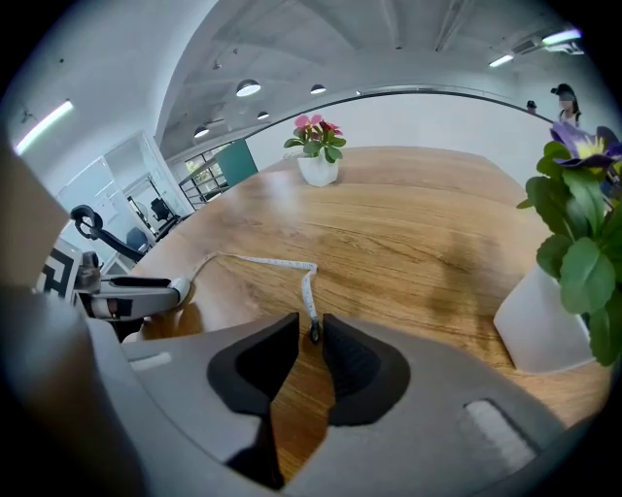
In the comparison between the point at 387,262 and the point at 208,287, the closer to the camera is the point at 387,262.
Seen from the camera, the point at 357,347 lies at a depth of 66 mm.
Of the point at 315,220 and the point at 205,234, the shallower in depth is the point at 315,220.
